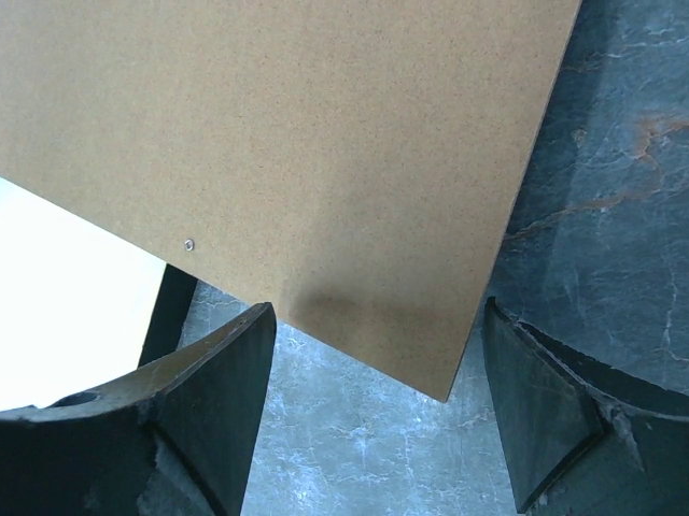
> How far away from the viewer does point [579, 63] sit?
12.8 cm.
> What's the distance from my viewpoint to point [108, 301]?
26.9 cm.
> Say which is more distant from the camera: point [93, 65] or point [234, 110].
Point [93, 65].
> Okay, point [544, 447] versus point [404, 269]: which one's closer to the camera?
Point [544, 447].
